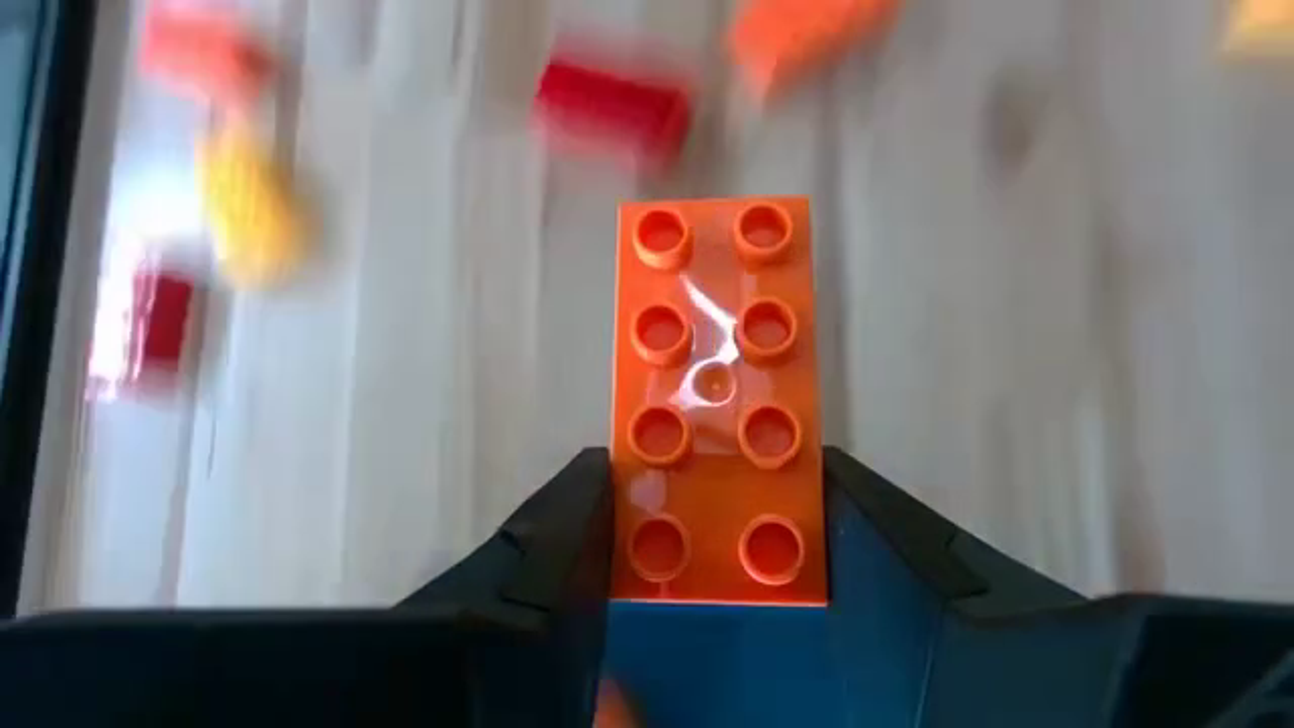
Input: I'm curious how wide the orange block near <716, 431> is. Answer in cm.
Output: 3.0 cm
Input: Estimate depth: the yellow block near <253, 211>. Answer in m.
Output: 0.303 m
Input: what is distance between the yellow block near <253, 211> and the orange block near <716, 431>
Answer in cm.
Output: 29.6 cm
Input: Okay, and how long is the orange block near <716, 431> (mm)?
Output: 61 mm
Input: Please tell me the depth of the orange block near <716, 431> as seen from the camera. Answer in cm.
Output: 9.6 cm
